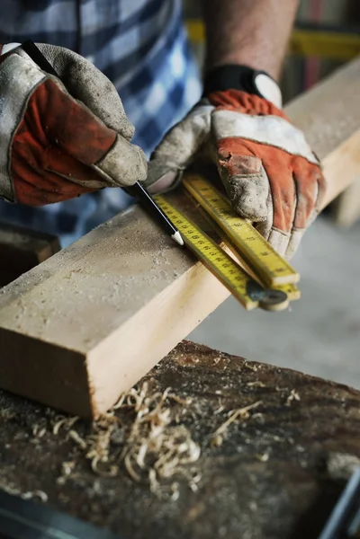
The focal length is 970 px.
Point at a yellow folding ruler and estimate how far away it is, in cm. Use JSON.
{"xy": [239, 244], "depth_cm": 62.3}
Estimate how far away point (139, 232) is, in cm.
65.9
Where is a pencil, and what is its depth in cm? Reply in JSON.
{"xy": [137, 185], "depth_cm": 65.8}
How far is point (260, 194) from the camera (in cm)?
64.6
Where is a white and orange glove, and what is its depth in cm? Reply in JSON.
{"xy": [248, 163], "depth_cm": 65.7}
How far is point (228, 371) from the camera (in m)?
0.60
